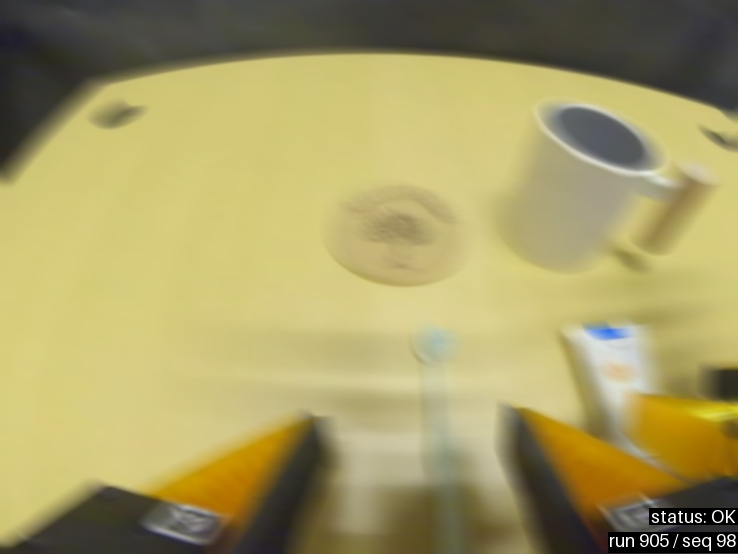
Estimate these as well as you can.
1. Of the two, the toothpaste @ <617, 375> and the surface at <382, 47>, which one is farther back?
Between the surface at <382, 47> and the toothpaste @ <617, 375>, the one that lies farther from the camera is the surface at <382, 47>.
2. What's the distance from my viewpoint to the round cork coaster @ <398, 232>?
The z-distance from the camera to the round cork coaster @ <398, 232> is 25.9 centimeters.
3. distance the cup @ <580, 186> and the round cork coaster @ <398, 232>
The cup @ <580, 186> and the round cork coaster @ <398, 232> are 12.3 centimeters apart.
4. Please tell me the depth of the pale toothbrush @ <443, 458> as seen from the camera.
In this image, the depth of the pale toothbrush @ <443, 458> is roughly 17.5 centimeters.
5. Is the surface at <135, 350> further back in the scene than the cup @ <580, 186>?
yes
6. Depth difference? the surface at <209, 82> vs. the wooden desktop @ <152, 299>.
Behind the wooden desktop @ <152, 299>, at a greater camera distance, sits the surface at <209, 82>, by 16.3 centimeters.
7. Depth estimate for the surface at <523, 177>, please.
From the viewpoint of this photo, the surface at <523, 177> is 22.5 centimeters away.
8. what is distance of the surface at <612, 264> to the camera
The camera sees the surface at <612, 264> at a depth of 24.6 centimeters.
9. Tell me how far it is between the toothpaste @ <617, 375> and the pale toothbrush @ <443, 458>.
The distance of the toothpaste @ <617, 375> from the pale toothbrush @ <443, 458> is about 11.2 centimeters.
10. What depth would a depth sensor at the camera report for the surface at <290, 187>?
In camera coordinates, the surface at <290, 187> has a depth of 28.9 centimeters.
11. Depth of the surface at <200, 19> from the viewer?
In this image, the depth of the surface at <200, 19> is roughly 35.6 centimeters.
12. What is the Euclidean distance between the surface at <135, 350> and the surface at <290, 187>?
As the crow flies, the surface at <135, 350> to the surface at <290, 187> is 17.7 centimeters.
